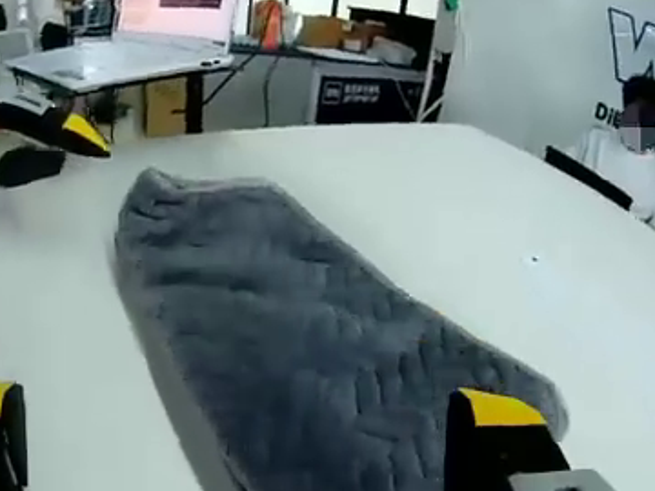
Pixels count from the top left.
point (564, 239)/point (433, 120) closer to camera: Point (564, 239).
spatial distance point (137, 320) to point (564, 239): 0.57 meters.
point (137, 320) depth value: 0.24 meters.
